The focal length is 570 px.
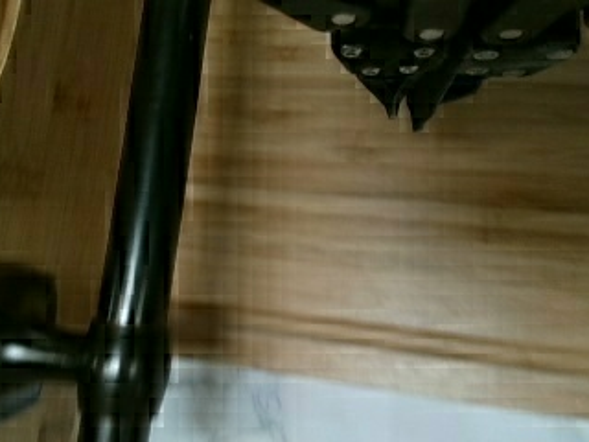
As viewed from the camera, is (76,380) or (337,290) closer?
(76,380)

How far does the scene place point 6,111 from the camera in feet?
0.65

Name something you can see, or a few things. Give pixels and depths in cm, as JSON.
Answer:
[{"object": "handle", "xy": [155, 166], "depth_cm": 19.1}]

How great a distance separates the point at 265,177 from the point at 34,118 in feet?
0.32

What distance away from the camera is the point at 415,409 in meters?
0.24

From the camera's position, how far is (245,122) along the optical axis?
26.3cm

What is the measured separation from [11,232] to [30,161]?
0.090 ft

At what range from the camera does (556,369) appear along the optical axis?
21.9 centimetres

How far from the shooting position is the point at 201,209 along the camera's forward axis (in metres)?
0.26

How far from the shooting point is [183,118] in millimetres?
195

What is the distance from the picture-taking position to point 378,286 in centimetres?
23.9

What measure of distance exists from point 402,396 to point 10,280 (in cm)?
16.1

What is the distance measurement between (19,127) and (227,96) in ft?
0.31

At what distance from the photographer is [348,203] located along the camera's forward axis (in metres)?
0.25

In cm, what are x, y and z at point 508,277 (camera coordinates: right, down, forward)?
(8.5, 2.2, 22.7)

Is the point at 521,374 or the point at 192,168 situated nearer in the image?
the point at 521,374

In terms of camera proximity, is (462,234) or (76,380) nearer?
(76,380)

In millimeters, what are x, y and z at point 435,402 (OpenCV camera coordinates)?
(59, 77, 241)
